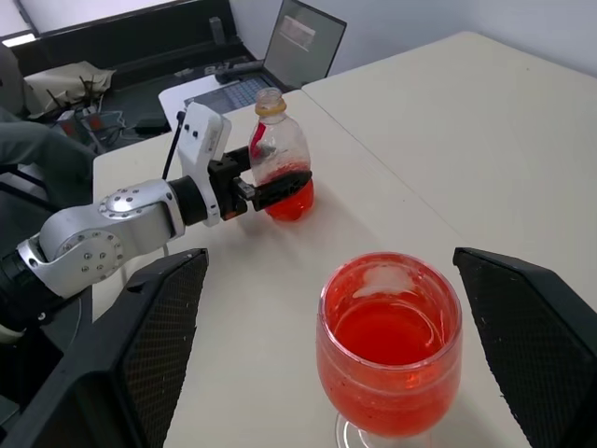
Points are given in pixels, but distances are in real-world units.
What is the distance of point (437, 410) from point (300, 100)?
58.5 centimetres

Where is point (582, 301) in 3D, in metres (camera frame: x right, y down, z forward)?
(0.054, 0.014, 0.068)

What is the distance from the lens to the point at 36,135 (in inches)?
50.79

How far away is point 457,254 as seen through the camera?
0.10 metres

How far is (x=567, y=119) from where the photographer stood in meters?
0.52

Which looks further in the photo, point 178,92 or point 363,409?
point 178,92

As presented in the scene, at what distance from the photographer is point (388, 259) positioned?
7.82 inches

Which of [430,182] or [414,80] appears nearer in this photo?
[430,182]

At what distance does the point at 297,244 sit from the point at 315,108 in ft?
1.02

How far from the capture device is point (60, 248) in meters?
0.30

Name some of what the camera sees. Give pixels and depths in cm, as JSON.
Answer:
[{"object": "laptop", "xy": [308, 38], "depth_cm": 90.6}, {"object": "bottle", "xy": [277, 154], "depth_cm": 38.5}]

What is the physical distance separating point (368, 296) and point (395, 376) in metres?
0.06

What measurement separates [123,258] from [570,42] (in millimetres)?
740

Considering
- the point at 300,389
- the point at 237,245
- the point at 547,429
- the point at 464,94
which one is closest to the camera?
the point at 547,429

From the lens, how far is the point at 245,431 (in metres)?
0.29

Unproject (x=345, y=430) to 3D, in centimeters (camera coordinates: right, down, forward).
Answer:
(4.1, 15.9, 28.2)

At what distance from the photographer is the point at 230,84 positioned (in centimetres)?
105.4

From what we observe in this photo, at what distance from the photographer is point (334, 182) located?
493 mm
